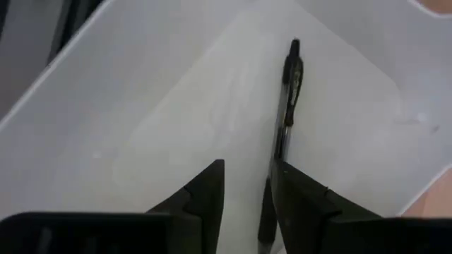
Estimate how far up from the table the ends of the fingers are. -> roughly 0.042 m
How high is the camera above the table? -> roughly 0.153 m
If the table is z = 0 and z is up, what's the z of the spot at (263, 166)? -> roughly 0.000 m
